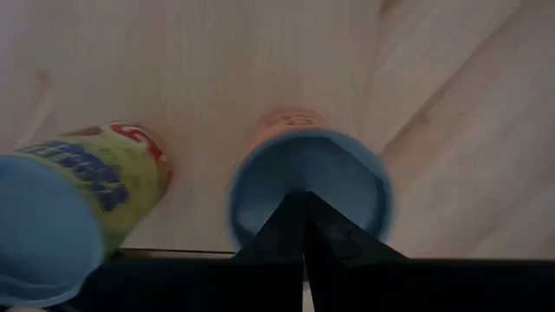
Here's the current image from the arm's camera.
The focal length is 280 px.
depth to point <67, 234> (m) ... 0.109
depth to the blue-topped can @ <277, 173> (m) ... 0.105
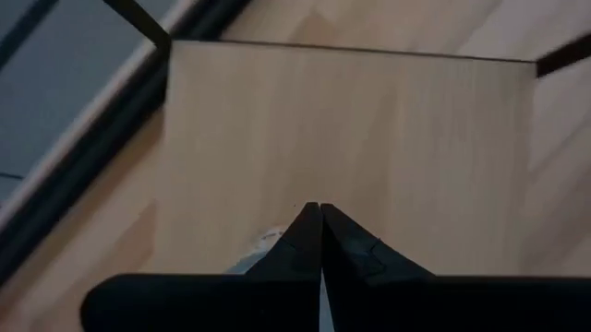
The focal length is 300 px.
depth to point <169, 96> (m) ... 0.168
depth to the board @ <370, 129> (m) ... 0.161
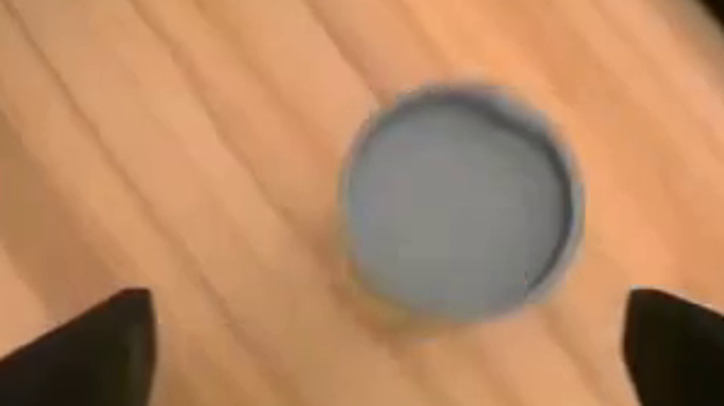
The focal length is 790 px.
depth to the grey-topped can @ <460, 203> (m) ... 0.212
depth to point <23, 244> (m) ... 0.276
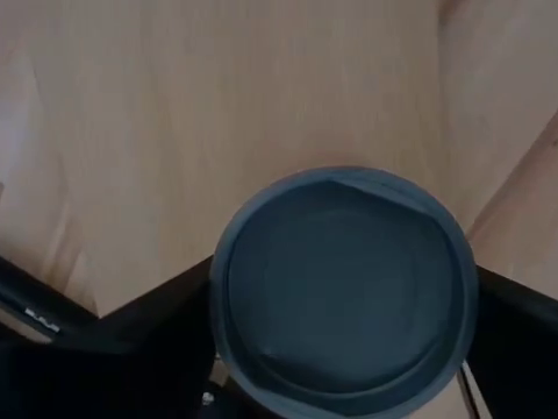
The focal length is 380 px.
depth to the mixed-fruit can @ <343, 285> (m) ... 0.092
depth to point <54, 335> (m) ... 0.276
